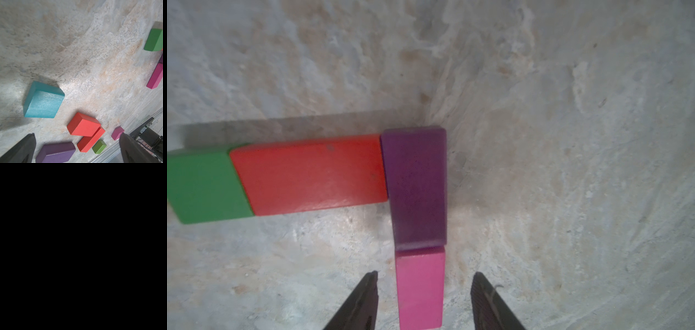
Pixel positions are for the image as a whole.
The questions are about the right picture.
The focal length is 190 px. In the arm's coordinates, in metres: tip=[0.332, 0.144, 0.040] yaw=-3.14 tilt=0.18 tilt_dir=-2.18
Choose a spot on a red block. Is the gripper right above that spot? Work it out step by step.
Red block: pixel (310, 176)
Spot straight below the gripper: (423, 261)
Error right in the image ~ -0.052 m
Error up in the image ~ 0.050 m
Image right, in the arm's axes = (cos(yaw), sin(yaw)) = (cos(-3.14), sin(-3.14)) = (-1.000, -0.002)
Image up, in the arm's axes = (-sin(yaw), cos(yaw)) = (0.002, -1.000)
Move = error right * image right + error up * image up = -0.052 * (-1.000, -0.002) + 0.050 * (0.002, -1.000) = (0.052, -0.050) m
Goal = tip + move = (0.332, 0.144) + (0.052, -0.050) = (0.384, 0.094) m
Distance to move = sqrt(0.052**2 + (-0.050)**2) = 0.072 m
Lined up (within 0.02 m)? 0.072 >= 0.02, so no
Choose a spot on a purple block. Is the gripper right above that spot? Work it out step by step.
Purple block: pixel (415, 186)
Spot straight below the gripper: (423, 261)
Error right in the image ~ -0.005 m
Error up in the image ~ 0.044 m
Image right, in the arm's axes = (cos(yaw), sin(yaw)) = (cos(-3.14), sin(-3.14)) = (-1.000, -0.002)
Image up, in the arm's axes = (-sin(yaw), cos(yaw)) = (0.002, -1.000)
Move = error right * image right + error up * image up = -0.005 * (-1.000, -0.002) + 0.044 * (0.002, -1.000) = (0.005, -0.044) m
Goal = tip + move = (0.332, 0.144) + (0.005, -0.044) = (0.337, 0.100) m
Distance to move = sqrt(0.005**2 + (-0.044)**2) = 0.044 m
Lined up (within 0.02 m)? 0.044 >= 0.02, so no
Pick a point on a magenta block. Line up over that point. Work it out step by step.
Magenta block: pixel (420, 285)
Spot straight below the gripper: (423, 261)
Error right in the image ~ -0.002 m
Error up in the image ~ -0.017 m
Image right, in the arm's axes = (cos(yaw), sin(yaw)) = (cos(-3.14), sin(-3.14)) = (-1.000, -0.002)
Image up, in the arm's axes = (-sin(yaw), cos(yaw)) = (0.002, -1.000)
Move = error right * image right + error up * image up = -0.002 * (-1.000, -0.002) + (-0.017) * (0.002, -1.000) = (0.002, 0.017) m
Goal = tip + move = (0.332, 0.144) + (0.002, 0.017) = (0.334, 0.161) m
Distance to move = sqrt(0.002**2 + 0.017**2) = 0.017 m
Lined up to begin with (within 0.02 m)? 0.017 < 0.02, so yes
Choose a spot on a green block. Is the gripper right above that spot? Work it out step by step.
Green block: pixel (204, 186)
Spot straight below the gripper: (423, 261)
Error right in the image ~ -0.094 m
Error up in the image ~ 0.047 m
Image right, in the arm's axes = (cos(yaw), sin(yaw)) = (cos(-3.14), sin(-3.14)) = (-1.000, -0.002)
Image up, in the arm's axes = (-sin(yaw), cos(yaw)) = (0.002, -1.000)
Move = error right * image right + error up * image up = -0.094 * (-1.000, -0.002) + 0.047 * (0.002, -1.000) = (0.094, -0.047) m
Goal = tip + move = (0.332, 0.144) + (0.094, -0.047) = (0.426, 0.097) m
Distance to move = sqrt(0.094**2 + (-0.047)**2) = 0.105 m
Lined up (within 0.02 m)? 0.105 >= 0.02, so no
